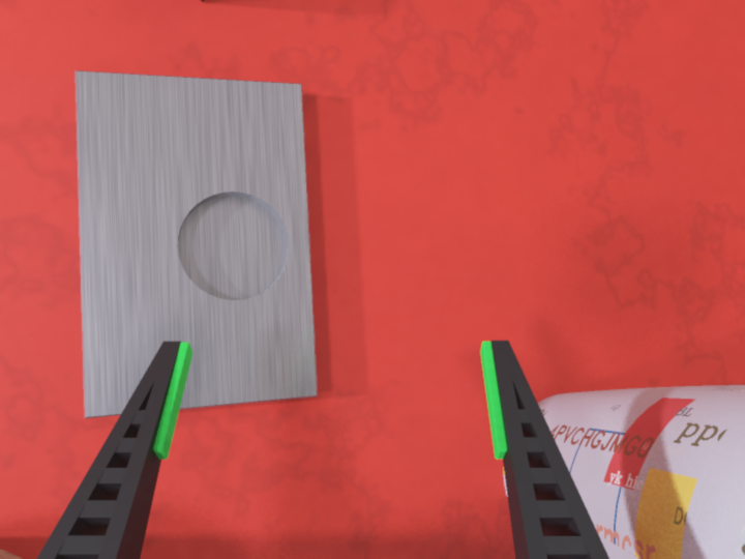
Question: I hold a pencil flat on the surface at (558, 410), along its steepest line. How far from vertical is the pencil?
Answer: 8°

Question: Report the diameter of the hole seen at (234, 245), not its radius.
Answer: 34 mm

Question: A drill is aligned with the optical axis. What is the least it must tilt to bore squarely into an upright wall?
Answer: 72°

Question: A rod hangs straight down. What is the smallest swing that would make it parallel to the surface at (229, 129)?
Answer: 90°

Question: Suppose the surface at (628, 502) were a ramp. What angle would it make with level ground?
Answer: 84°

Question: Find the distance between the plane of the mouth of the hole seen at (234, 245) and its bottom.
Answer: 7 mm

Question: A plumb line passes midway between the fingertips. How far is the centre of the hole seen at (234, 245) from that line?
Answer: 35 mm

